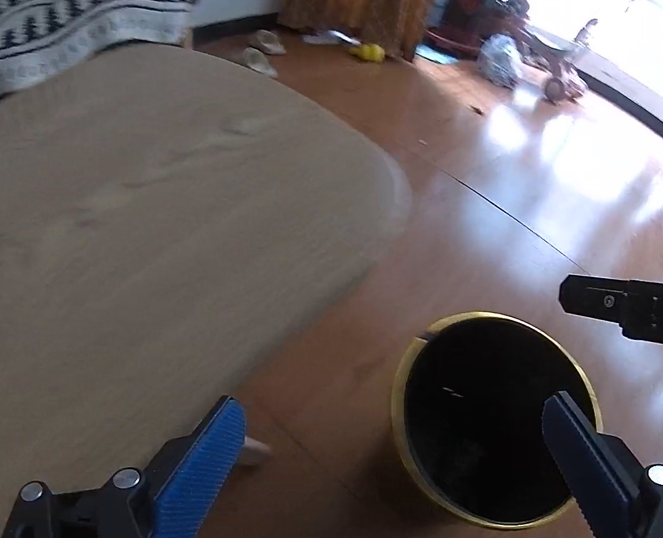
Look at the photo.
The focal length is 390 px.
[request] So how far away from us is the point at (342, 50) in this picture (centimeters)? Don't use digits.
[reply] one hundred seventy-one centimetres
[request] So how far away from us is the point at (161, 361) in this picture (centimeters)? Don't use digits.
[reply] fifteen centimetres
[request] So how far away from us is the point at (293, 145) in this picture (centimeters)? Don't use digits.
[reply] twenty-seven centimetres
[request] So how far away from us is the point at (444, 58) in this picture (centimeters)? Don't use digits.
[reply] one hundred eighty-five centimetres
[request] So how far away from us is the point at (267, 72) in this picture (centimeters)? Don't use digits.
[reply] one hundred thirty-eight centimetres
[request] So how far away from us is the point at (134, 210) in this picture (centimeters)? Don't use digits.
[reply] twenty-one centimetres
